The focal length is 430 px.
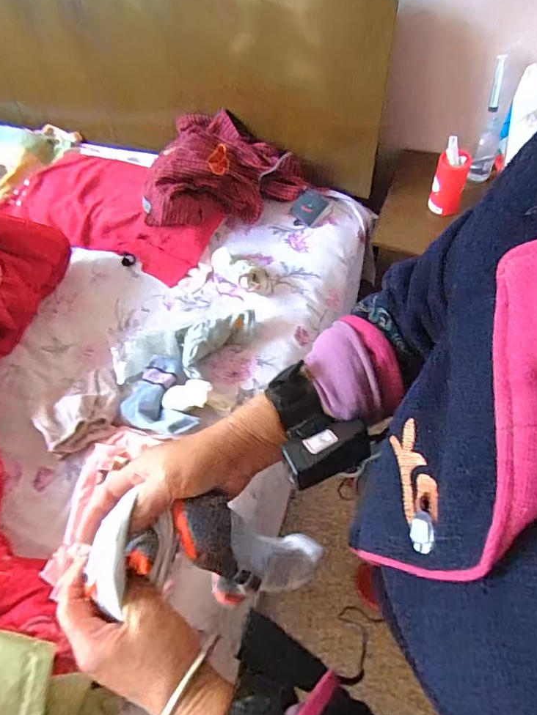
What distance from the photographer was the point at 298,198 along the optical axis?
1010mm

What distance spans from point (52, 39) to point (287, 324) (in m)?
1.044

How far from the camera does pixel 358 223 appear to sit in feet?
3.356

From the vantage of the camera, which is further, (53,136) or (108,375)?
(53,136)

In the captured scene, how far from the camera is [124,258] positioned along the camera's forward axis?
1.038 meters

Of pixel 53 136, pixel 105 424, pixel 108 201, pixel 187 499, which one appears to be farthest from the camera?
pixel 53 136

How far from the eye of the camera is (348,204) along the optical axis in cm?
102.7

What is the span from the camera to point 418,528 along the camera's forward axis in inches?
10.21

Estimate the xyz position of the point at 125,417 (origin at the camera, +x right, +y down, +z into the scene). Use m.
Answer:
(-0.256, 0.104, 0.831)

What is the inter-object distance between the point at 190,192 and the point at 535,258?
0.893 metres

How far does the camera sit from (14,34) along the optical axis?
111.9 cm

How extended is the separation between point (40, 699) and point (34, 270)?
716 mm

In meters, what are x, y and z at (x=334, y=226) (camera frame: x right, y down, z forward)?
(0.160, -0.321, 1.011)

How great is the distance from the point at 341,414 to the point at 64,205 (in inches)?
39.35

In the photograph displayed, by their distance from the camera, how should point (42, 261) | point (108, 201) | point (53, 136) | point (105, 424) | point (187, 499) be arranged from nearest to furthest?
point (187, 499) < point (105, 424) < point (42, 261) < point (108, 201) < point (53, 136)

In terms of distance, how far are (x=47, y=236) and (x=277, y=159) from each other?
535mm

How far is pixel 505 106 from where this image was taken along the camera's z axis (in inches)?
34.98

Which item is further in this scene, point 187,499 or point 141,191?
point 141,191

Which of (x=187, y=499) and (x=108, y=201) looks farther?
(x=108, y=201)

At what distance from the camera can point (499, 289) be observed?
0.557 ft

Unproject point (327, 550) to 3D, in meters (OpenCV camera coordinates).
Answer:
(0.069, 0.215, 0.518)

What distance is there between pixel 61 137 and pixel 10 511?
94.9cm

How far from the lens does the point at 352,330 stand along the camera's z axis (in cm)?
36.2
